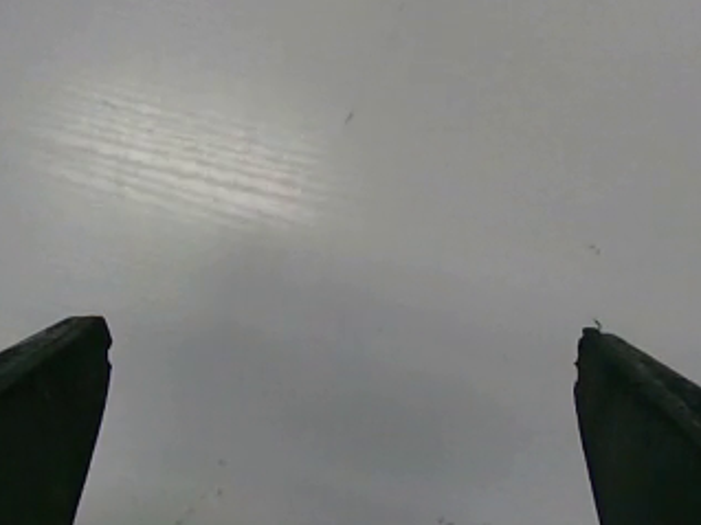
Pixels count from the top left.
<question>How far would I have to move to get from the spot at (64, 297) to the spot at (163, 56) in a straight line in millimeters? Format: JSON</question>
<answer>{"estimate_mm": 126}</answer>
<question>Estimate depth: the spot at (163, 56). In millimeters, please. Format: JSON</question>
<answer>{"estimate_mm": 420}</answer>
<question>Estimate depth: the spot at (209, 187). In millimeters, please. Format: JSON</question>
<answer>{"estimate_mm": 425}</answer>
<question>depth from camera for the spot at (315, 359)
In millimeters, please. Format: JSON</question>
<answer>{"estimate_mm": 433}</answer>
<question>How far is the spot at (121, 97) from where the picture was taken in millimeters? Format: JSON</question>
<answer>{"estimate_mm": 419}</answer>
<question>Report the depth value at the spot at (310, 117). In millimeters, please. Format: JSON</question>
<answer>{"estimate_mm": 429}</answer>
